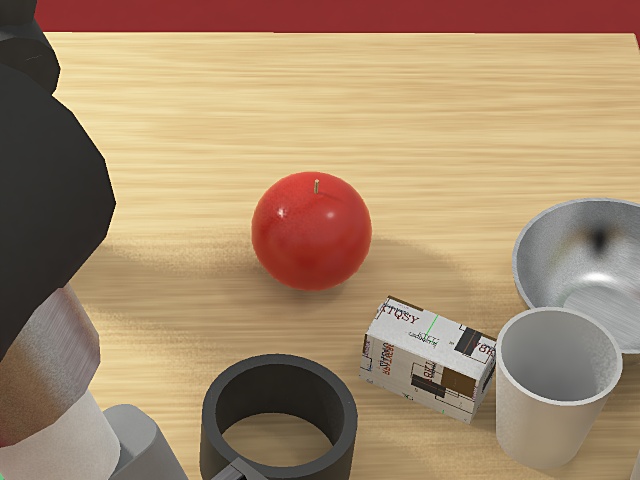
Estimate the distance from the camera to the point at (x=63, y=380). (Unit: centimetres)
68.4 cm

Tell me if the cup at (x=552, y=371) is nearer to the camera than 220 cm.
yep

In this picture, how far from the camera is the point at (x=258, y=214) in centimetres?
122.7 cm

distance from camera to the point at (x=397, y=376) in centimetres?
119.0 cm

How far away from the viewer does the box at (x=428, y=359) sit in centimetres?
116.6 cm

